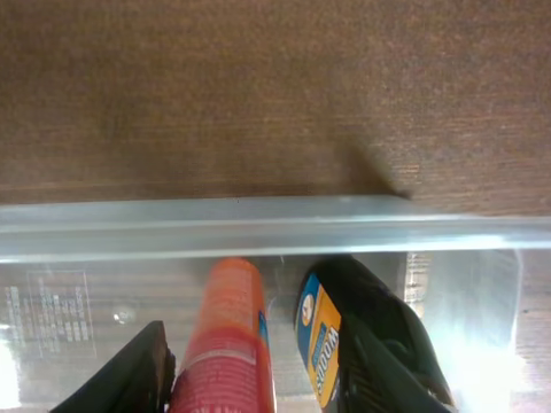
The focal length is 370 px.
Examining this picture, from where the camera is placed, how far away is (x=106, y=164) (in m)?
0.172

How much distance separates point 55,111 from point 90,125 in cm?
1.7

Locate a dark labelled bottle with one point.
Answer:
(340, 333)

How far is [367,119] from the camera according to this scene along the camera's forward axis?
0.593 feet

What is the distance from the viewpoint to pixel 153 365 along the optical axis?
7.7 cm

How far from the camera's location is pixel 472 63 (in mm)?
181

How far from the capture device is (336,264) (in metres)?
0.175

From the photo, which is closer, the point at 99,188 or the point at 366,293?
the point at 366,293

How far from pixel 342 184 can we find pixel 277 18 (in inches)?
3.23

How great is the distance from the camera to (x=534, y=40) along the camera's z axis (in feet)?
0.596

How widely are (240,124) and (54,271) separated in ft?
0.393

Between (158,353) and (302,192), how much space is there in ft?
0.384

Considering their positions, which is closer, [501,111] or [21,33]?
[21,33]

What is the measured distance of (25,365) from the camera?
0.614ft

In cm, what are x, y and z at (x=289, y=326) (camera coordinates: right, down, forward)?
(0.7, 6.3, 19.8)

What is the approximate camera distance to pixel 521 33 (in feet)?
0.592

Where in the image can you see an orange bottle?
(232, 327)

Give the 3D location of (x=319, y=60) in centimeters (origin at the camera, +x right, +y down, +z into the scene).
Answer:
(2.0, -6.7, 17.3)
